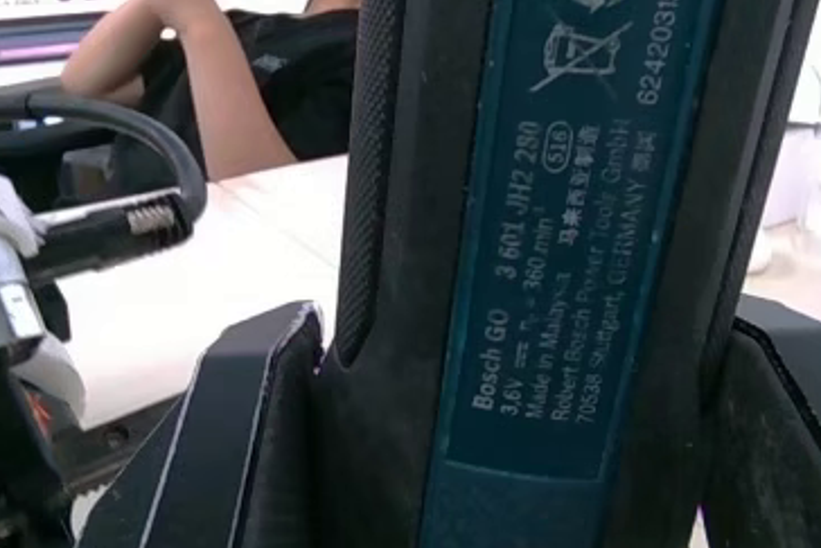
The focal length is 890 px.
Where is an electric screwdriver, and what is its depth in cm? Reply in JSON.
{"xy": [580, 48], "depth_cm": 6.2}
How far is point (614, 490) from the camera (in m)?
0.074
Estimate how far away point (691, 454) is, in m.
0.075
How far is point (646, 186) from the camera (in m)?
0.065
